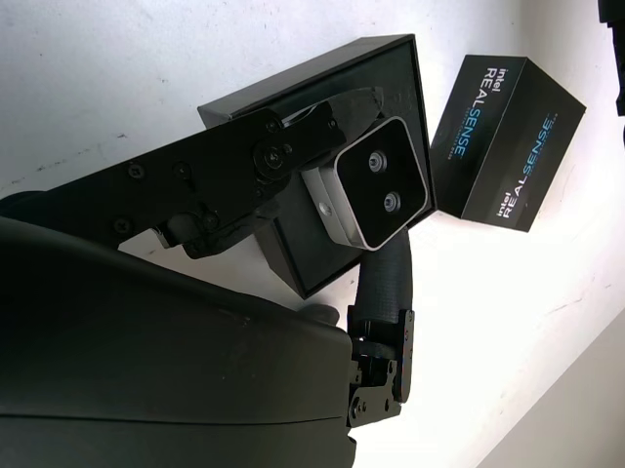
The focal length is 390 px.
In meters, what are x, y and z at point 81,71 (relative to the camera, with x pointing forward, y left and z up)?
(0.128, 0.081, 0.055)

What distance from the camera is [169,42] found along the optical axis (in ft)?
0.456

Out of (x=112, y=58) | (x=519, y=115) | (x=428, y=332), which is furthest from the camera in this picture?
(x=428, y=332)

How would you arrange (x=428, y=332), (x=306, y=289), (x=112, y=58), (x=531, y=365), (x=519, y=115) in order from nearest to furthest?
(x=112, y=58)
(x=306, y=289)
(x=519, y=115)
(x=428, y=332)
(x=531, y=365)

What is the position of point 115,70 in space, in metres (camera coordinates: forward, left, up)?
(0.133, 0.072, 0.058)

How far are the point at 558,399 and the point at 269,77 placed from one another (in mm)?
781

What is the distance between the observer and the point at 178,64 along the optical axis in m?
0.144

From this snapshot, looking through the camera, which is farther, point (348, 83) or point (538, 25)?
point (538, 25)

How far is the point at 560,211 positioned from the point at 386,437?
0.955 feet

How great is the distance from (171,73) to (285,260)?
0.085 metres

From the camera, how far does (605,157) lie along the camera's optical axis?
41.5 centimetres

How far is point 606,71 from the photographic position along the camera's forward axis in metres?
0.341

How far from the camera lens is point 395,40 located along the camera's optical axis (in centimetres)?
14.8

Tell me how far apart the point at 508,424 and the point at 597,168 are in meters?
0.419

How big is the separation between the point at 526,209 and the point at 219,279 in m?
0.212

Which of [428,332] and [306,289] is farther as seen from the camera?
[428,332]

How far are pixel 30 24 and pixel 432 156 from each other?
0.200 meters

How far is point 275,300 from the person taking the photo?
0.216 metres

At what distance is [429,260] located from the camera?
289mm

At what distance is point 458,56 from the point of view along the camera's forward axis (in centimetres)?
22.5

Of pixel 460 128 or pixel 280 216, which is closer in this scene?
pixel 280 216

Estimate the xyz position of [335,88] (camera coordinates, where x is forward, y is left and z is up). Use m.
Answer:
(0.141, -0.005, 0.054)

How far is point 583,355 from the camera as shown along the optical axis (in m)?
0.714
